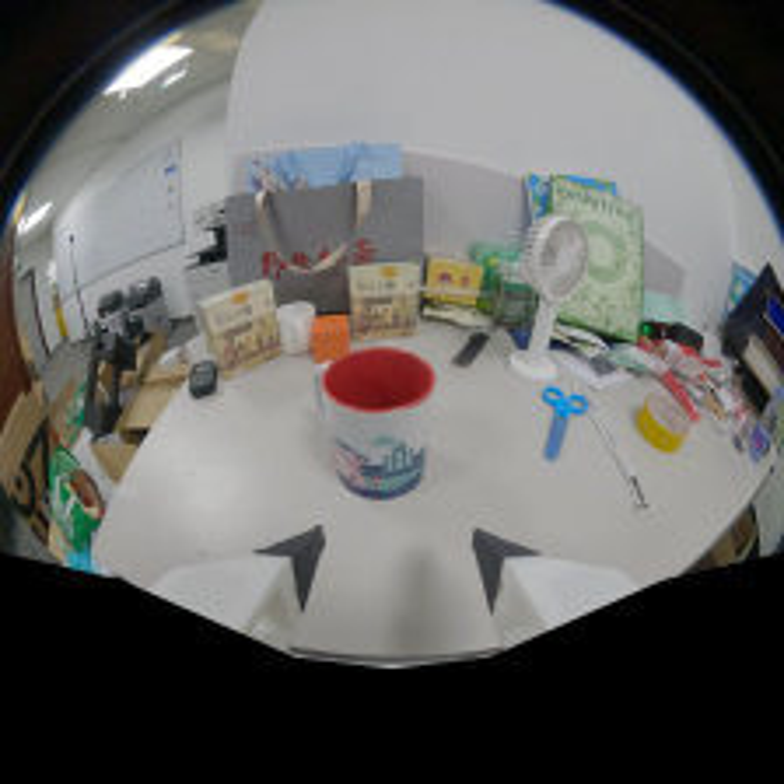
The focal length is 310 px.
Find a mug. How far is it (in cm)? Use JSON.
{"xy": [393, 435], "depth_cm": 19.3}
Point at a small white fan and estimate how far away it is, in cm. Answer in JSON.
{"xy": [558, 246], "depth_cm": 27.8}
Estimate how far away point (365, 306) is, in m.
0.410
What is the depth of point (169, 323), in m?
2.434
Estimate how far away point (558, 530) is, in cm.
20.2
